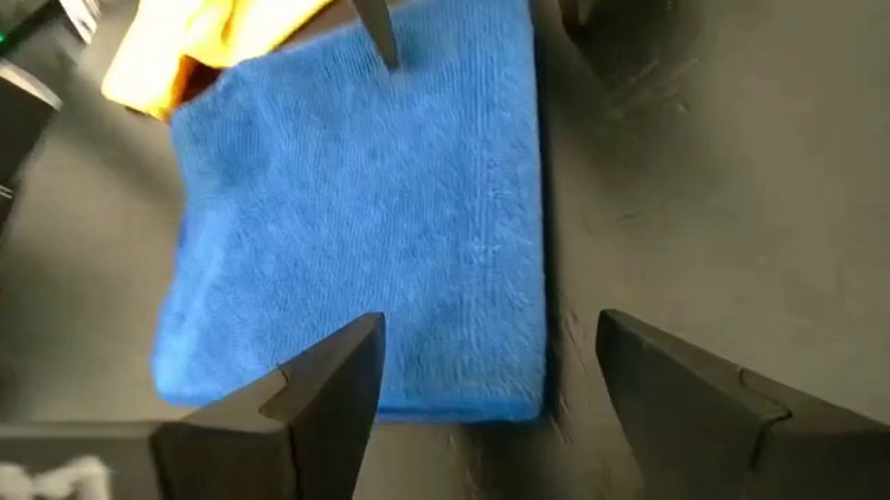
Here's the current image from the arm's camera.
Which one is closer to the fingertips here, the blue towel at (359, 167) or the cloth at (214, 34)?
The blue towel.
